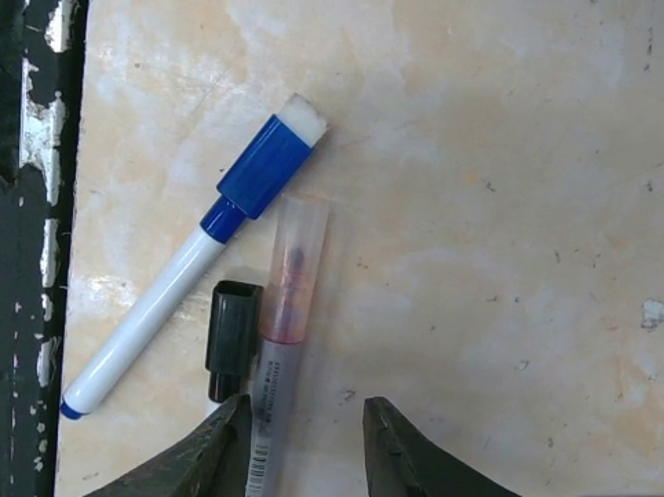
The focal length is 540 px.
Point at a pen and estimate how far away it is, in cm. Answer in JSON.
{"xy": [287, 298], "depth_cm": 15.1}
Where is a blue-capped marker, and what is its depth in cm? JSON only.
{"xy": [277, 152], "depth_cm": 12.9}
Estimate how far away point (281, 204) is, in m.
0.144
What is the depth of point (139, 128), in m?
0.138
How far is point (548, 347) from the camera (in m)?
0.156
